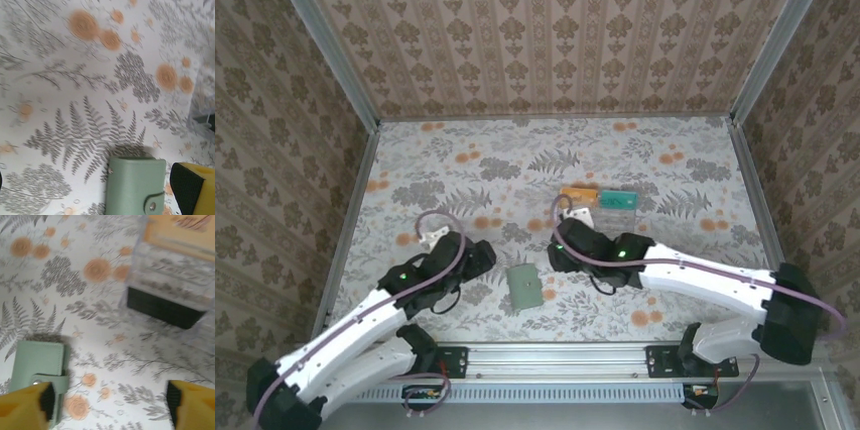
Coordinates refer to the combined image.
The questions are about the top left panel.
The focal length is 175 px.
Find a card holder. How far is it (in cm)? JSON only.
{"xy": [136, 185], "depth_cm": 19.8}
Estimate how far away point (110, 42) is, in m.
0.235
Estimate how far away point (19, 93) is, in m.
0.186
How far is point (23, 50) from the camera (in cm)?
19.3
